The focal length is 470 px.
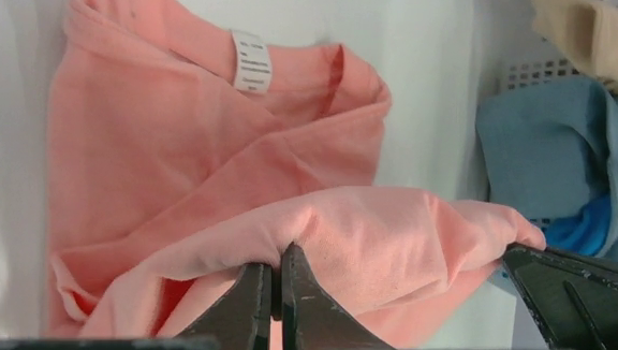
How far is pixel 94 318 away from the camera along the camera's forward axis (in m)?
0.182

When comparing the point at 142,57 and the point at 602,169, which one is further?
the point at 602,169

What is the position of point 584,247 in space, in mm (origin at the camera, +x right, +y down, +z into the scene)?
(261, 69, 450)

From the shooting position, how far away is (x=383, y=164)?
401 mm

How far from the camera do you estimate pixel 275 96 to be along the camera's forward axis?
0.292 metres

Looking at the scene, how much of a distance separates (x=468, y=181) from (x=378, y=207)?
0.387 metres

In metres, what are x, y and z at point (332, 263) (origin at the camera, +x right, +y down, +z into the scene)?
(0.008, 0.030, 0.158)

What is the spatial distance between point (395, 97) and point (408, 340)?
0.737ft

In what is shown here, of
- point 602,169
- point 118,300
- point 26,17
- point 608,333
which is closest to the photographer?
point 118,300

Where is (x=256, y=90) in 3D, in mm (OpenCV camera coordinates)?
(-31, -50, 278)

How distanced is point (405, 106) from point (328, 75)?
0.394 feet

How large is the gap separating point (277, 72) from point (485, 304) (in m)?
0.472

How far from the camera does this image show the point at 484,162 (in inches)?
22.08

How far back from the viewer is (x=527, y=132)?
0.485 meters

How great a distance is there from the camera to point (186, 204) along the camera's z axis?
23.6 cm

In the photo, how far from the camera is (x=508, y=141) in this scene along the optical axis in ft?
1.636

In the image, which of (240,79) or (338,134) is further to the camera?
(338,134)

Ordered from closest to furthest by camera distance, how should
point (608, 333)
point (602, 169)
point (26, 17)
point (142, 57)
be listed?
point (26, 17), point (142, 57), point (608, 333), point (602, 169)

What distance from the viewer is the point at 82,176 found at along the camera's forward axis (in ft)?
0.673

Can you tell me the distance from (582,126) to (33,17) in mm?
453

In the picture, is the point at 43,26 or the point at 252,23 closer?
the point at 43,26

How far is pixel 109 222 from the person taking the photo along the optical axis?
0.213 m

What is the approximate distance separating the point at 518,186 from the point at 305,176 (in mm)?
298
